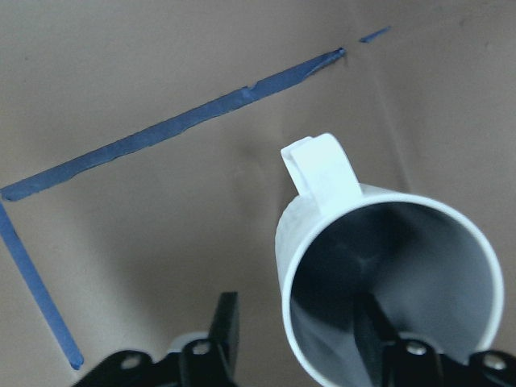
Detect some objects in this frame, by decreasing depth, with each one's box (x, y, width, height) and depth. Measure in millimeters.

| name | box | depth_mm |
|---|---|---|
| blue tape strip | [0, 202, 84, 168] | 224 |
| blue tape strip | [1, 48, 344, 153] | 211 |
| white mug | [276, 134, 227, 253] | 176 |

